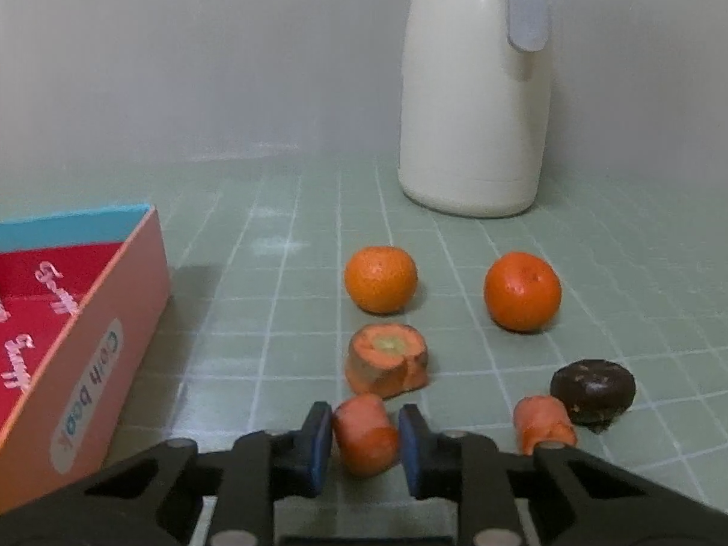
The physical width of the thick carrot slice seen at [389, 359] comes out to 3.3 cm.
Checking the short carrot stub seen at [365, 442] against the thick carrot slice seen at [389, 359], the one with less depth is the short carrot stub.
The distance from the camera to the box seen at [97, 356] comes out to 14.7 cm.
Checking the smooth cream jug seen at [471, 80] against the green grid mat seen at [678, 320], the one with less depth is the green grid mat.
